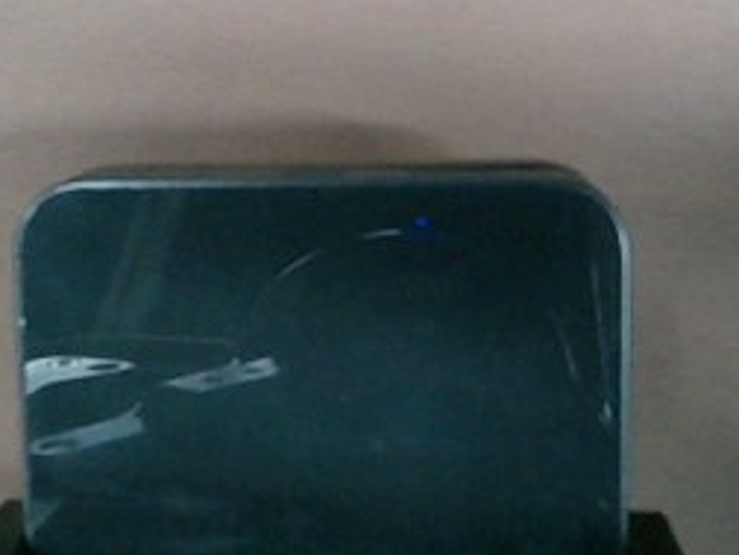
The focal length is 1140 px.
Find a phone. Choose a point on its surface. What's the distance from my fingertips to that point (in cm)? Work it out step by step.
Where the fingertips would meet: at (343, 553), depth: about 16.4 cm
Phone: at (324, 392), depth: about 13.8 cm
Ahead = object depth - fingertip depth = 13.8 - 16.4 = -2.6 cm
Right of the fingertips: about -0.1 cm
Down from the fingertips: about -2.9 cm
Distance = sqrt(ahead^2 + right^2 + down^2) = sqrt((-2.6)^2 + (-0.1)^2 + (-2.9)^2) = 3.9 cm
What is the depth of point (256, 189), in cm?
13.7
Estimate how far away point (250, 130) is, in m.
0.169
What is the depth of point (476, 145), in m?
0.171
